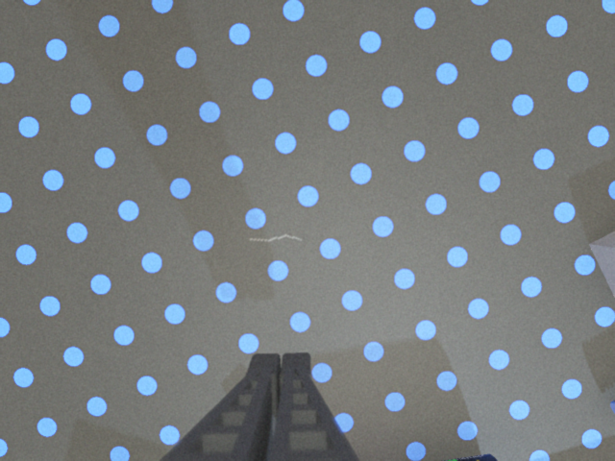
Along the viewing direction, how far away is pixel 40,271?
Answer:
6.2 inches
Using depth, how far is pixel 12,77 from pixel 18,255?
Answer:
2.8 inches
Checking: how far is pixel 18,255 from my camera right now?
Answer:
6.2 inches
